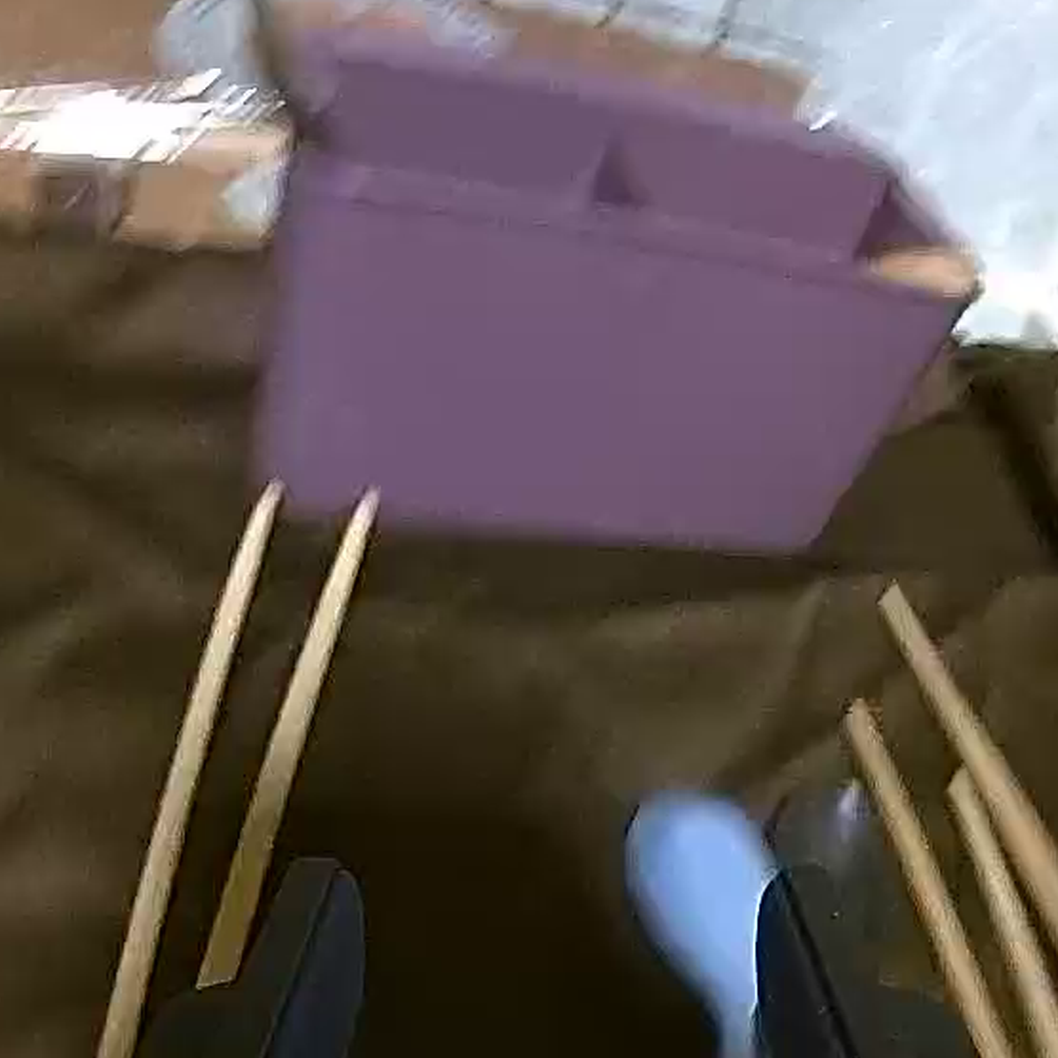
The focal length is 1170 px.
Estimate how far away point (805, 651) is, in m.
0.327
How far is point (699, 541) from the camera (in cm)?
35.1
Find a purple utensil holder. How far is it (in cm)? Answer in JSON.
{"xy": [585, 307], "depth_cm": 28.2}
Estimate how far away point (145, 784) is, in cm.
23.7
